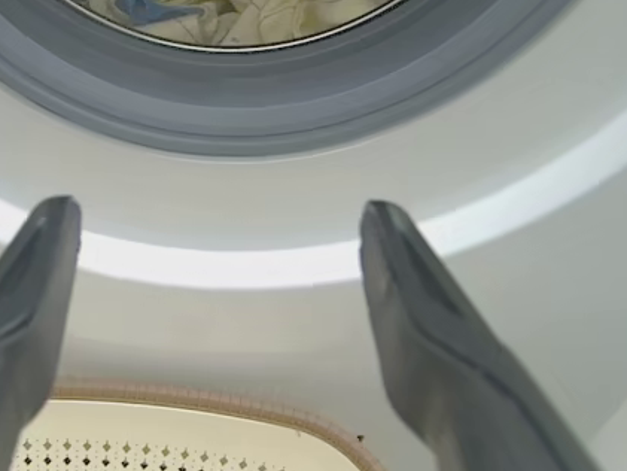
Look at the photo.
**Question:** Is it the case that the spot at x=603, y=359 is closer to the camera than the spot at x=72, y=136? (Y/N)
**Answer:** N

**Question:** How far is the spot at x=487, y=182 away from the spot at x=331, y=194? [cm] Reply in plain English.
**Answer:** Estimated: 7.9 cm.

**Question:** What distance separates the spot at x=379, y=70 from the spot at x=603, y=359? [cm] Reply in plain English.
**Answer:** Roughly 24.2 cm in a straight line.

**Question:** camera to the spot at x=530, y=61 longer than camera to the spot at x=331, y=194? (Y/N)
**Answer:** N

**Question:** Answer this for the image: the spot at x=553, y=36 closer to the camera than the spot at x=487, y=182? (Y/N)
**Answer:** Y

**Question:** Looking at this photo, what's the depth of the spot at x=379, y=70? [cm] Reply in plain English.
**Answer:** Somewhere near 34.2 cm.

